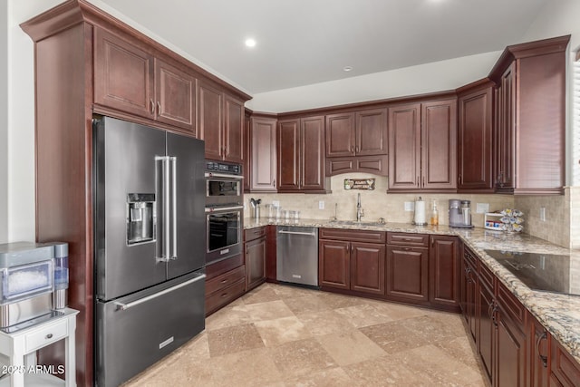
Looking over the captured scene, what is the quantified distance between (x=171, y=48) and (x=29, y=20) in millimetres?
1343

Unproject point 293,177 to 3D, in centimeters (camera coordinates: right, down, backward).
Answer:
(5, -24, -412)

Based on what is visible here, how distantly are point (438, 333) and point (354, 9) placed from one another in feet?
9.87

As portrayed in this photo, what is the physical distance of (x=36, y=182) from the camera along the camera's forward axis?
204 cm

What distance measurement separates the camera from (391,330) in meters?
2.71

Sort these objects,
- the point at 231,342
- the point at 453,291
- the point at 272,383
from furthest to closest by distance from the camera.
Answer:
the point at 453,291, the point at 231,342, the point at 272,383

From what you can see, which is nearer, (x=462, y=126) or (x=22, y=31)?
(x=22, y=31)

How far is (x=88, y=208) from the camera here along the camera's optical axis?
184 centimetres

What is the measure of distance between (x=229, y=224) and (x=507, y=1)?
3.24 m

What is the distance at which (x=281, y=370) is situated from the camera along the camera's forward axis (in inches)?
83.5

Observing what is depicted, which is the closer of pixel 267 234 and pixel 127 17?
pixel 127 17

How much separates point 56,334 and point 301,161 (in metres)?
3.14

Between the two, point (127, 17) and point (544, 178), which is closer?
point (544, 178)

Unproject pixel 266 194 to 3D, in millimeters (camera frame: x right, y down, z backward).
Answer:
(-383, 15, -4660)

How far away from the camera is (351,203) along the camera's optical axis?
161 inches

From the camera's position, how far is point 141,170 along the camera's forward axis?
2047 millimetres

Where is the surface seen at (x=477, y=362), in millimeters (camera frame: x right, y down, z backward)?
(1445, 1309, -2172)

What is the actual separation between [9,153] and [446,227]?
167 inches

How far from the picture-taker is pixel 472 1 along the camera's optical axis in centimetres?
229

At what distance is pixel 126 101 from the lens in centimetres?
204

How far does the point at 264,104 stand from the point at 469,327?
3.91 meters

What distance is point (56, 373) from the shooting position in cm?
195

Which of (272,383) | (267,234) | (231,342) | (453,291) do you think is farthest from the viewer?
(267,234)
